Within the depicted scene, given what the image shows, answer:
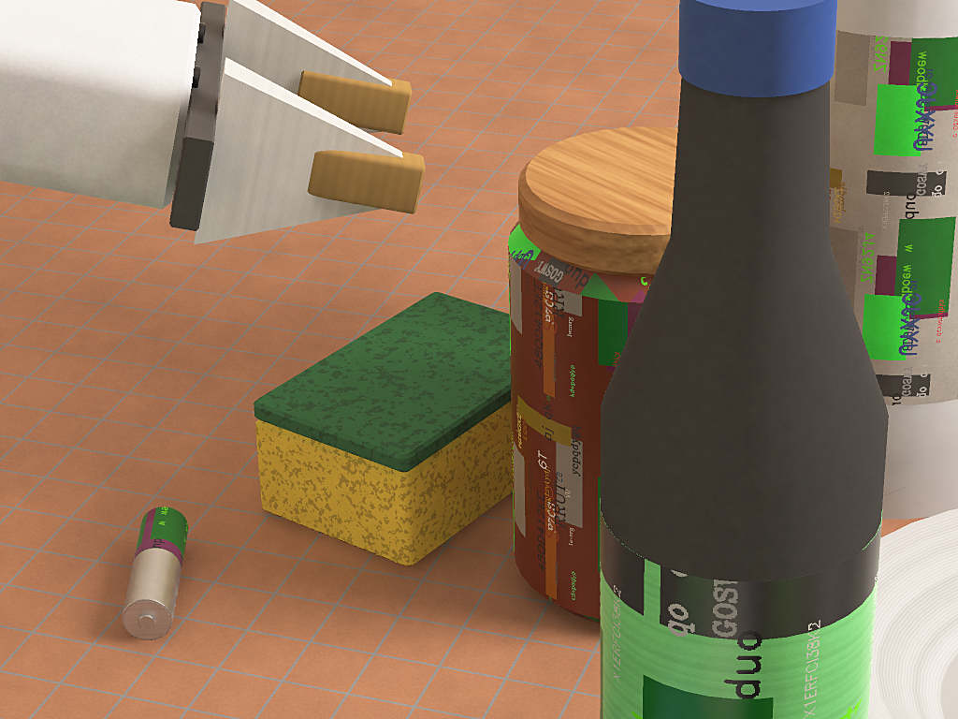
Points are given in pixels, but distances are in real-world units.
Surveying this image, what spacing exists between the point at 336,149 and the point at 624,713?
0.137 meters

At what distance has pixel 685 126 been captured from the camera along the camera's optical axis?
0.444 m

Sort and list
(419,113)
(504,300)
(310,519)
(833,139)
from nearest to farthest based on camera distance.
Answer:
(833,139) → (310,519) → (504,300) → (419,113)

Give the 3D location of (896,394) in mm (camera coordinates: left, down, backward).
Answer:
(-124, 10, -677)

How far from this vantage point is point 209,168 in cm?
45.5

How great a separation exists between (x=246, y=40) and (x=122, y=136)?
6.1 centimetres

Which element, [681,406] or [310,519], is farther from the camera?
[310,519]

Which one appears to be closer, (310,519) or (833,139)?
(833,139)

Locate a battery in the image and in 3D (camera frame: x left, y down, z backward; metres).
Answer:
(155, 574), at (0.093, 0.062, -0.655)

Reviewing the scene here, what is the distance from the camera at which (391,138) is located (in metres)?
0.976

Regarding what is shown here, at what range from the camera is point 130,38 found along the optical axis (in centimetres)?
48.5

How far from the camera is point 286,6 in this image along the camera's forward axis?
112.9 cm

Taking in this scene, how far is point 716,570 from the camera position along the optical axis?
0.463m

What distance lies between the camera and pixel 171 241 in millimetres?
889

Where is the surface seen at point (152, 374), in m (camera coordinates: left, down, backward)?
(0.113, 0.005, -0.792)

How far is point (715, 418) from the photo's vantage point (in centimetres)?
45.2

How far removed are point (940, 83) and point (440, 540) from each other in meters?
0.199

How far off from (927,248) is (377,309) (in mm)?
243
